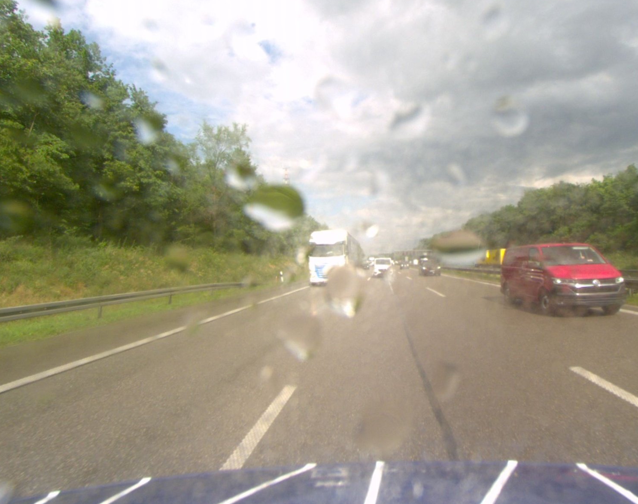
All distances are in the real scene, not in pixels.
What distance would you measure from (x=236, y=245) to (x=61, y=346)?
3652 cm

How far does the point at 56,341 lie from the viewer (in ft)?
34.7

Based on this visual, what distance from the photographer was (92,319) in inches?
555

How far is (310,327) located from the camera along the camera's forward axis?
10.3 meters

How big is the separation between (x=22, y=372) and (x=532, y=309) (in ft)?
37.2

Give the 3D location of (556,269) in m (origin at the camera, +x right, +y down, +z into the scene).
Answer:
(6.76, 0.50, 10.09)

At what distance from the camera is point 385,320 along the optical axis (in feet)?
35.5

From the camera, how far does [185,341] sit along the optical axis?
30.8ft

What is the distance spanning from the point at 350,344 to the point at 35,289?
42.8ft

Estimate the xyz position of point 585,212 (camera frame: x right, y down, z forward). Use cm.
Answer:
(5029, -753, 6649)

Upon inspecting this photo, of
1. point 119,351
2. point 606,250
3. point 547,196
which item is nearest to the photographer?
point 119,351

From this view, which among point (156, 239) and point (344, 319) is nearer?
point (344, 319)

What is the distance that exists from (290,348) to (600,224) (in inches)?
2890

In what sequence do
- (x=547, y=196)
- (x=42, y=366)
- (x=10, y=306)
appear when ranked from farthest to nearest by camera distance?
(x=547, y=196)
(x=10, y=306)
(x=42, y=366)

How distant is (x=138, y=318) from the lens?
14.1 metres

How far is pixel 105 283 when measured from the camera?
18.5m

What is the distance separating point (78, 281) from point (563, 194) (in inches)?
3124

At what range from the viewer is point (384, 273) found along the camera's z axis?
37543 millimetres

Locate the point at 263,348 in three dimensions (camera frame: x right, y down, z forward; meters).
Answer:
(-1.01, 1.95, 8.06)

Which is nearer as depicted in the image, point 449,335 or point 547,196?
point 449,335

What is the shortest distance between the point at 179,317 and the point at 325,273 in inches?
554

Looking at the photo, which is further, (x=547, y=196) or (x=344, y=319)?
(x=547, y=196)

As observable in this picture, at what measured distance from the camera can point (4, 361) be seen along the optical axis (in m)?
8.47
